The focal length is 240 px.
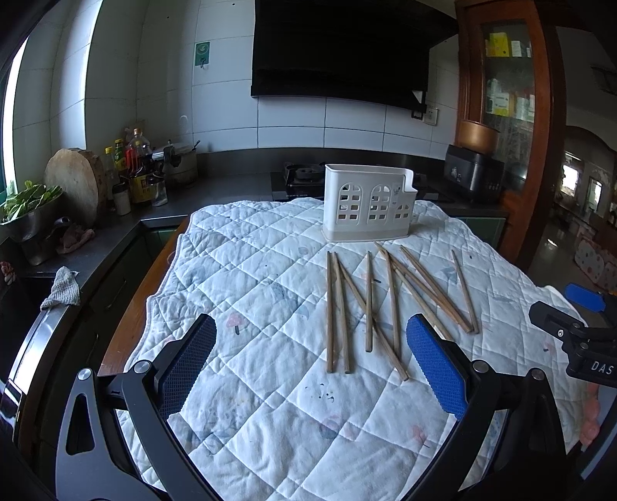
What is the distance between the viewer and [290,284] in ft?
1.154

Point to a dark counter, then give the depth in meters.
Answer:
[216, 192], 0.816 meters

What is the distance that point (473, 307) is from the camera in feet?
0.995

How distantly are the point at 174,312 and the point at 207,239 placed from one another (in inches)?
8.01

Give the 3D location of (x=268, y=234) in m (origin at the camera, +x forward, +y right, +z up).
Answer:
(0.486, -0.089, 0.031)

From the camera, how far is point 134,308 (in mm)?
285

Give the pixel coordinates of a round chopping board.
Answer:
(77, 185)

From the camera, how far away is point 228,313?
292 millimetres

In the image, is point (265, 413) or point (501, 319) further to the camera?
point (501, 319)

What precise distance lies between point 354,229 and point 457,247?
25.4 cm

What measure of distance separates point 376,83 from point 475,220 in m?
0.800

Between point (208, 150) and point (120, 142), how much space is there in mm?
462

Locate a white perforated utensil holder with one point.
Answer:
(368, 202)

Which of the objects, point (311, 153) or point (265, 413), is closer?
point (265, 413)

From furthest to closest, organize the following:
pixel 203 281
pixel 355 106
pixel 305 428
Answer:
pixel 355 106, pixel 203 281, pixel 305 428

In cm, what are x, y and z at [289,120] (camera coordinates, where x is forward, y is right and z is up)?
(103.1, -10.4, 62.3)

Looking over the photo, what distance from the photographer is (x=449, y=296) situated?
32.9cm

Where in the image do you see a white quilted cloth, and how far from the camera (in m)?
[269,385], 0.208 m

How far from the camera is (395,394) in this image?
198 mm

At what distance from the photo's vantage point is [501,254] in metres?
0.968

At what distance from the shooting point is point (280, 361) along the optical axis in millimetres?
234
